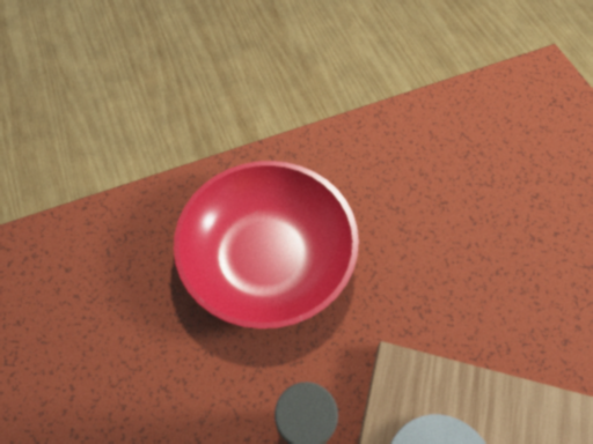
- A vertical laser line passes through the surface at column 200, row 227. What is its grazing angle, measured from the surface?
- 45 deg
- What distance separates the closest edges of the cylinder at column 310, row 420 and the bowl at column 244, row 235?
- 4 cm
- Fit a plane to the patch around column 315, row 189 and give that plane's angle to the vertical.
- 34 deg
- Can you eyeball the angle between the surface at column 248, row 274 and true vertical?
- 90 deg
